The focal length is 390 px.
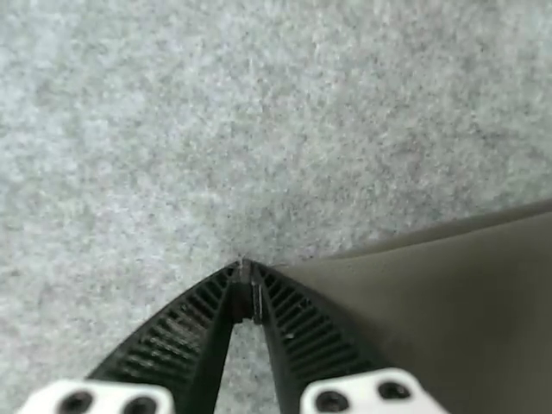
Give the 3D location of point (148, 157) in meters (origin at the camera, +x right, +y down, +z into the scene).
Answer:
(-0.033, -0.013, 0.111)

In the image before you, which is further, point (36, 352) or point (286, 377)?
point (36, 352)

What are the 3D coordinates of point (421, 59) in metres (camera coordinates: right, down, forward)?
(0.042, -0.040, 0.108)

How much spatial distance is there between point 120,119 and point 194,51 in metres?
0.028

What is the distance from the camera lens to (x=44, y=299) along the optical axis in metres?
0.116

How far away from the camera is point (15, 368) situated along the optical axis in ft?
0.390

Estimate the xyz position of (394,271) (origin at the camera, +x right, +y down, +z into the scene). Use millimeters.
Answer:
(37, 19, 115)

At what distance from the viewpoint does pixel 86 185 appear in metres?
0.112

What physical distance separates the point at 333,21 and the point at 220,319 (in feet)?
0.274

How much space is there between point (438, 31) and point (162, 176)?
0.086 m

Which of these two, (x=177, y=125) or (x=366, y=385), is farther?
(x=177, y=125)

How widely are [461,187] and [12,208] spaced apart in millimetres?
128

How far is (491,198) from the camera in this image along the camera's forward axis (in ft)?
0.377

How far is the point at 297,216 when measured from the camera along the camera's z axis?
0.114 meters

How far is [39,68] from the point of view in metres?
0.107

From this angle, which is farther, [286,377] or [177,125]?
[177,125]

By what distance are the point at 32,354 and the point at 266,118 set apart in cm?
9.9

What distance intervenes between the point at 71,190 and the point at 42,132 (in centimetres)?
1.7

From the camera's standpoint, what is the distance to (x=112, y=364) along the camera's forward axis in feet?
0.273

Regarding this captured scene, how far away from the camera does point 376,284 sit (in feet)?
0.378

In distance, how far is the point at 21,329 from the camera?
11.7 centimetres
